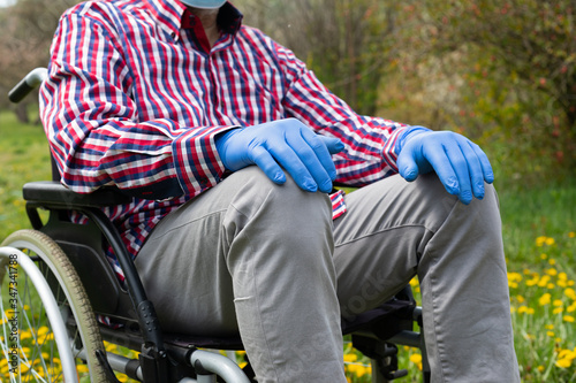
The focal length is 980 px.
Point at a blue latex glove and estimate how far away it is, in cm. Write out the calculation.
Location: (282, 153)
Edges: (216, 139), (333, 162)
Apparent span = √((333 − 216)² + (162 − 139)²) = 119 px
Actual span ≈ 18.2 cm
Distance from the camera = focal length × actual span ÷ apparent span = 980 × 18.2 ÷ 119 = 149.9 cm
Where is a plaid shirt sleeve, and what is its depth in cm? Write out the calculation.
Location: (116, 123)
Edges: (52, 45), (188, 194)
Apparent span = √((188 − 52)² + (194 − 45)²) = 202 px
Actual span ≈ 33.0 cm
Distance from the camera = focal length × actual span ÷ apparent span = 980 × 33.0 ÷ 202 = 160.1 cm
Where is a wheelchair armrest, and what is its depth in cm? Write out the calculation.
Location: (70, 196)
Edges: (22, 191), (130, 200)
Apparent span = √((130 − 22)² + (200 − 191)²) = 108 px
Actual span ≈ 18.4 cm
Distance from the camera = focal length × actual span ÷ apparent span = 980 × 18.4 ÷ 108 = 167.0 cm
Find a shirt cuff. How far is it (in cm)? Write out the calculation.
Location: (198, 159)
Edges: (191, 196), (203, 128)
Apparent span = √((203 − 191)² + (196 − 128)²) = 69 px
Actual span ≈ 10.8 cm
Distance from the camera = focal length × actual span ÷ apparent span = 980 × 10.8 ÷ 69 = 153.4 cm
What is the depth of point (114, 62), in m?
1.75
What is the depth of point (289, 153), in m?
1.47
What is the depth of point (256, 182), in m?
1.46
